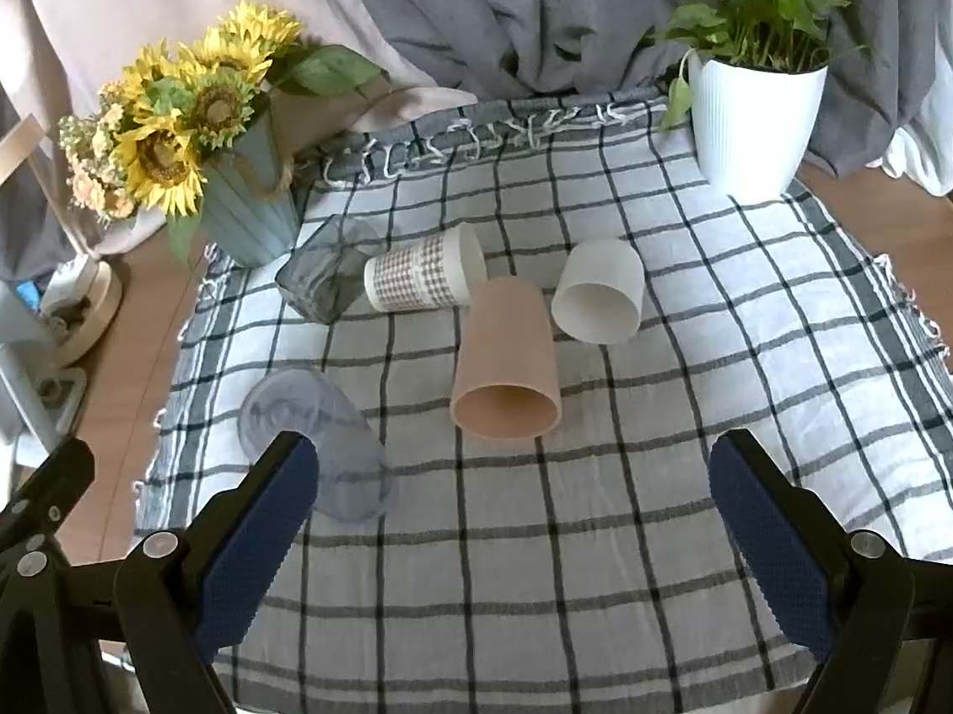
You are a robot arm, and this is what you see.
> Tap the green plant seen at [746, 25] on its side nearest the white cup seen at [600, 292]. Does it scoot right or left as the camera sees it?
right
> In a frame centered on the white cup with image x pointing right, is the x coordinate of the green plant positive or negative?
positive
